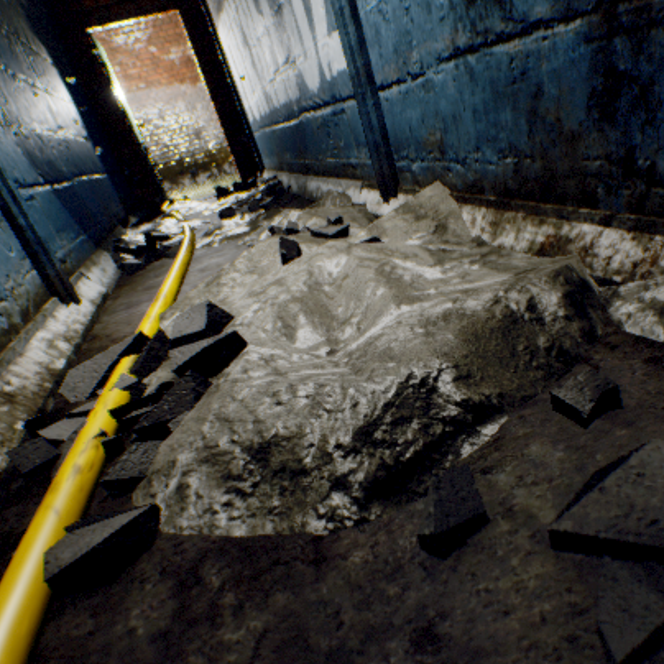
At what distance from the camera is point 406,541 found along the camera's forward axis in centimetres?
74

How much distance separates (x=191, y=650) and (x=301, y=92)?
157 inches

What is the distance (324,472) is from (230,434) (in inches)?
10.0

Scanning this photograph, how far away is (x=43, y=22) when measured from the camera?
6230mm

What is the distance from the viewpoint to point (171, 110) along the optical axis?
39.4 feet

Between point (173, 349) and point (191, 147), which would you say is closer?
point (173, 349)

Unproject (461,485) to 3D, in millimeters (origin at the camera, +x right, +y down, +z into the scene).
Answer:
(194, 231, 747)

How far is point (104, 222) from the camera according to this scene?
4628 mm

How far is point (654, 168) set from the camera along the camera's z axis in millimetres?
1148

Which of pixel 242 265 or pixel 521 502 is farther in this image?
pixel 242 265

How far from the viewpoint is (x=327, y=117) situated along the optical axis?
3.64m

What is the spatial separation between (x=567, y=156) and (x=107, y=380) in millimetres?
1515

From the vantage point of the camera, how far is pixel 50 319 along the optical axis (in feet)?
7.64

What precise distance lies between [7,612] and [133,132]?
772 cm

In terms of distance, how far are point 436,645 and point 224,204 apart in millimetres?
5767

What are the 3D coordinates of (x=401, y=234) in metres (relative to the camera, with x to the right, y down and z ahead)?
(0.29, -0.38, 2.11)

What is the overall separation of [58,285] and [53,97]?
117 inches

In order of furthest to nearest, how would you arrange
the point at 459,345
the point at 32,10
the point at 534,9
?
the point at 32,10 > the point at 534,9 > the point at 459,345

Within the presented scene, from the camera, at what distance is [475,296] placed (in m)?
1.24

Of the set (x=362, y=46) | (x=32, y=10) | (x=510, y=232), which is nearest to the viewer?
(x=510, y=232)

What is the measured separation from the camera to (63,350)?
2.13 m

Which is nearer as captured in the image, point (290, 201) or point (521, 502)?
point (521, 502)

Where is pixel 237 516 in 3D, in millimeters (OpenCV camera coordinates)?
(-157, 320, 905)
